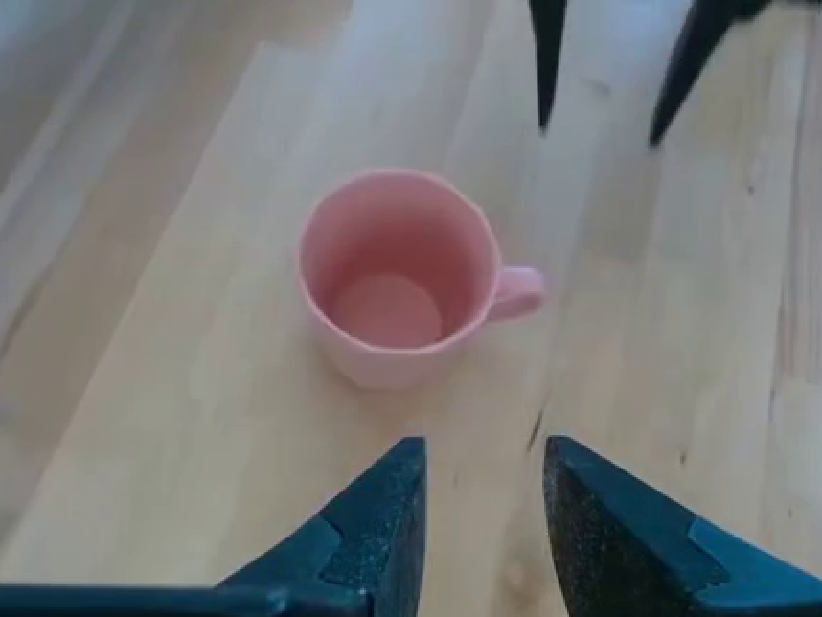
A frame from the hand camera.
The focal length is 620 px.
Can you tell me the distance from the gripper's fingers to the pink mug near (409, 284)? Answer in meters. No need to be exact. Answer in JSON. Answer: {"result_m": 0.26}
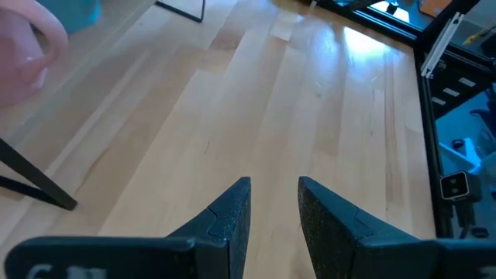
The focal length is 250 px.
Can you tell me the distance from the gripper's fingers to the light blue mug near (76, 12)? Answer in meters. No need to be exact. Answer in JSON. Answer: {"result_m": 0.24}
